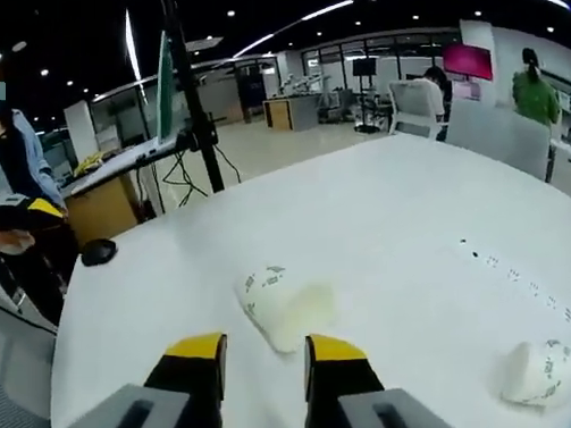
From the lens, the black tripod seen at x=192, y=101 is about 0.546 m away.
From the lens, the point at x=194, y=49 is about 4.379 m away.
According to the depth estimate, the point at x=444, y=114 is 1.563 m from the camera.
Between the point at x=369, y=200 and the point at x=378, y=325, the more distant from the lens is the point at x=369, y=200.
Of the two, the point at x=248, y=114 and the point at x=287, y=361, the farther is the point at x=248, y=114.
